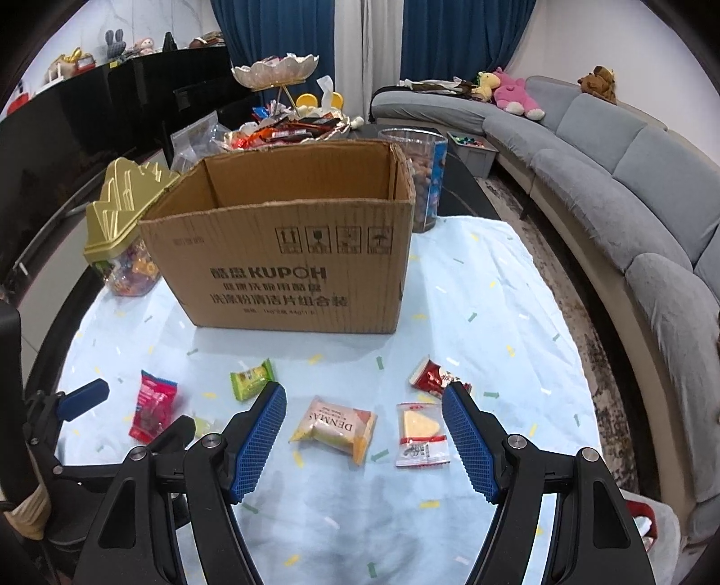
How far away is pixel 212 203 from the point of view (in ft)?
0.973

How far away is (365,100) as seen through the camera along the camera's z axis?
1936 millimetres

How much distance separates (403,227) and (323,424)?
152 millimetres

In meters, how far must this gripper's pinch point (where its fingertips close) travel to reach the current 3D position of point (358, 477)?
0.115

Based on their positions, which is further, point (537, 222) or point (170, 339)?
point (537, 222)

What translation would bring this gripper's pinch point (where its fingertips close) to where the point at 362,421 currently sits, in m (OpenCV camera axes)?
(-0.003, 0.051, 0.078)

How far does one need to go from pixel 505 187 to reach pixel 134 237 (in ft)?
5.746

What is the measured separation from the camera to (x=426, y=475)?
191 mm

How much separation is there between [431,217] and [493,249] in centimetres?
10.2

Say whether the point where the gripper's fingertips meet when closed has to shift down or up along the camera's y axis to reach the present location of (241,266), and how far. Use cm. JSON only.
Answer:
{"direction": "up", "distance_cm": 7.2}

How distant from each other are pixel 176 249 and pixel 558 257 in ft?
4.317

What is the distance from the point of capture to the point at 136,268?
0.964 ft

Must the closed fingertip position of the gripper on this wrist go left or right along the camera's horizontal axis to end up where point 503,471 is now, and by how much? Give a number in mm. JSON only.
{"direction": "right", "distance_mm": 40}

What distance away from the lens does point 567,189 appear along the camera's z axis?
2.384 ft

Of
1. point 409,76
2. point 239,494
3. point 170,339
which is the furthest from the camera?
point 409,76

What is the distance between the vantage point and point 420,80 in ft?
5.927

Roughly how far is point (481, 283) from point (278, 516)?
13.09 inches

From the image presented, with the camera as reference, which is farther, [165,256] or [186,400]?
[186,400]

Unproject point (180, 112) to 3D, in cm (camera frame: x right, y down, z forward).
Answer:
(-107.9, -115.9, 103.8)

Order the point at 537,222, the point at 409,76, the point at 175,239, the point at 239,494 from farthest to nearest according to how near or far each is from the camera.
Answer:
the point at 409,76
the point at 537,222
the point at 175,239
the point at 239,494

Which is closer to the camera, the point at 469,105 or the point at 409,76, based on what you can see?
the point at 469,105

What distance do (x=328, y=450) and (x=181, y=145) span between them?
1.979 ft

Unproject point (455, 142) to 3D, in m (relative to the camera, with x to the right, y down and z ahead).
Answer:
(0.536, -0.984, 1.358)

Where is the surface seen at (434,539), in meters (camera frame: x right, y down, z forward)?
(0.054, 0.177, 0.154)

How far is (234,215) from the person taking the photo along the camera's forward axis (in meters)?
0.169

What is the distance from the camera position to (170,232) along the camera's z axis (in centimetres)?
17.6

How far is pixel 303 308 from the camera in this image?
0.248m
